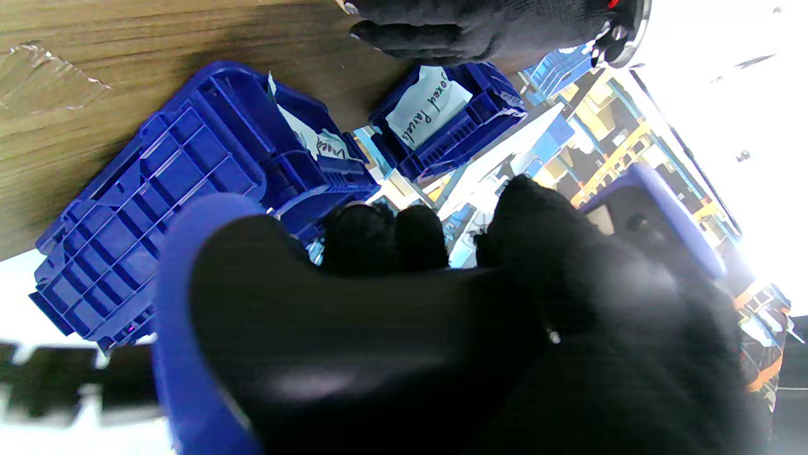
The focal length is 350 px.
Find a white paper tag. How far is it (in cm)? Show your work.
Position in the image: (436, 98)
Opposite edges: (398, 137), (449, 79)
Size in pixels = √((449 − 398)² + (137 − 79)²) = 77 px
Actual size ≈ 12.2 cm
Distance = focal length × actual size / size in pixels = 350 × 12.2 / 77 = 55.5 cm
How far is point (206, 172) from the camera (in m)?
0.26
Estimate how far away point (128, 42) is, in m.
0.24
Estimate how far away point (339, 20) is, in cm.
35.5
